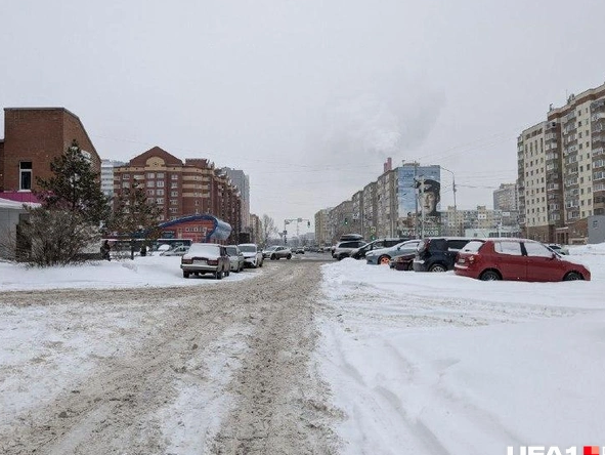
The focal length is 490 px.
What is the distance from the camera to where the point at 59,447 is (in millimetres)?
3767

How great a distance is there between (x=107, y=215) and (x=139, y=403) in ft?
64.6

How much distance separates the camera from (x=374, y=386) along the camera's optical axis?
16.8ft

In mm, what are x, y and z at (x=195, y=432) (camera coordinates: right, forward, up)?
(-864, 3998, -1654)

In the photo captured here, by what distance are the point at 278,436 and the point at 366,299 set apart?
8714mm

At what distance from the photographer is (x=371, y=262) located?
96.8ft

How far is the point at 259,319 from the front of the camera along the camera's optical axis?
987cm

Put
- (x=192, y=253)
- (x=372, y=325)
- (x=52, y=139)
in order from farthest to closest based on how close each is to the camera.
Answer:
(x=52, y=139) > (x=192, y=253) > (x=372, y=325)

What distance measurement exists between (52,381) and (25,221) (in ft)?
56.4

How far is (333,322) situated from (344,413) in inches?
194

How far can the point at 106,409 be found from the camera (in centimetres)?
459

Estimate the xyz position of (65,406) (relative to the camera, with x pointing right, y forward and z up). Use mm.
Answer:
(-2217, 4667, -1670)

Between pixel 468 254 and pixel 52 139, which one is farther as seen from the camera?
pixel 52 139

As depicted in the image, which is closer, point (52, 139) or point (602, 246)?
point (52, 139)

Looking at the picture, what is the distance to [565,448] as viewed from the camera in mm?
3061

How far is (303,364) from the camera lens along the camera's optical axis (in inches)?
245

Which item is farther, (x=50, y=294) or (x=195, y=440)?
(x=50, y=294)

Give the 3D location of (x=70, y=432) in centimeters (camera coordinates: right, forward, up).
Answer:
(-188, 404, -166)

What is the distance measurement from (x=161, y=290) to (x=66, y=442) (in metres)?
12.6

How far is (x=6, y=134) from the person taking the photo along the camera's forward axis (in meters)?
35.3

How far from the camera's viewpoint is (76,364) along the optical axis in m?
6.15

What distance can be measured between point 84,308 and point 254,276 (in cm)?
1384

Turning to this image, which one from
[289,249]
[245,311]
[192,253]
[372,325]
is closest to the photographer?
[372,325]
